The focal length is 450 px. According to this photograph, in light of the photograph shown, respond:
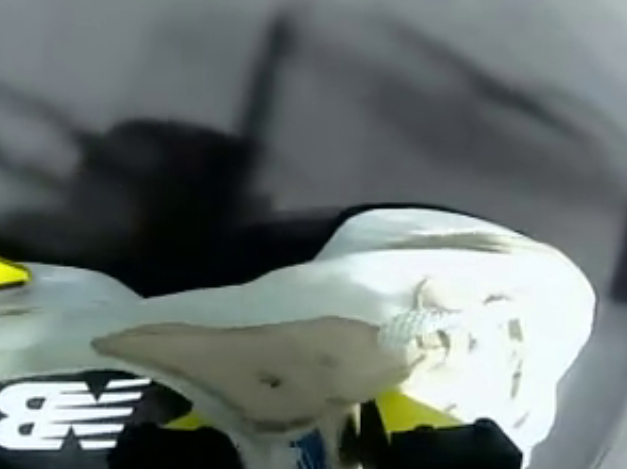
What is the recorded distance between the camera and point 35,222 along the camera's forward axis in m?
0.151

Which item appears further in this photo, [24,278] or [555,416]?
[555,416]

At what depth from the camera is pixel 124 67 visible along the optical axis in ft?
0.506

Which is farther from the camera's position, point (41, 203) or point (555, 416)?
point (555, 416)

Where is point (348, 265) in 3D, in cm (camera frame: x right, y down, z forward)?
(1.0, 0.9, 13.1)

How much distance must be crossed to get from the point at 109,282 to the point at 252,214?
0.063 m

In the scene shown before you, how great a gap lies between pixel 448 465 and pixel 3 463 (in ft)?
0.477

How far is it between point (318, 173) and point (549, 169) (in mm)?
140

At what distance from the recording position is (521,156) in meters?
0.223

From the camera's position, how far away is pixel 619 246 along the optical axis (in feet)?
0.876

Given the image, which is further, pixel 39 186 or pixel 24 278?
pixel 39 186

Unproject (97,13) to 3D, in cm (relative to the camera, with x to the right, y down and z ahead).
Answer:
(-8.5, -8.5, 14.7)

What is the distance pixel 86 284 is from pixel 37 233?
3.1cm

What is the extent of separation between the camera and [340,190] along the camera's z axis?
0.625 feet

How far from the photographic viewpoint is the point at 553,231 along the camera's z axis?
239 millimetres

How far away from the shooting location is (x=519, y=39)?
8.40 inches

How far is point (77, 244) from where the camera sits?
0.158 m

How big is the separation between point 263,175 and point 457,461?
131 mm

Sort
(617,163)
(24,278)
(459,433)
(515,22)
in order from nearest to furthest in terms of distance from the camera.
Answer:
1. (459,433)
2. (24,278)
3. (515,22)
4. (617,163)

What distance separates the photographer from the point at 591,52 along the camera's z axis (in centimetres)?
23.6

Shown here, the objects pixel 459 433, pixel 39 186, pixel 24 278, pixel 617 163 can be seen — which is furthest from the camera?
pixel 617 163

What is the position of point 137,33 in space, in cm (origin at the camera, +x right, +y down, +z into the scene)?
(-6.8, -7.8, 15.3)
